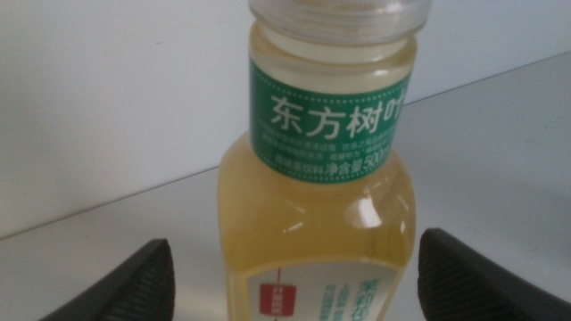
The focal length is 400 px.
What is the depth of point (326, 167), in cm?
33.5
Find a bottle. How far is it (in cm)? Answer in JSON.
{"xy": [316, 199], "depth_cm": 30.2}
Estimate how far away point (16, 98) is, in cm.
22.4
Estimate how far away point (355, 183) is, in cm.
31.3
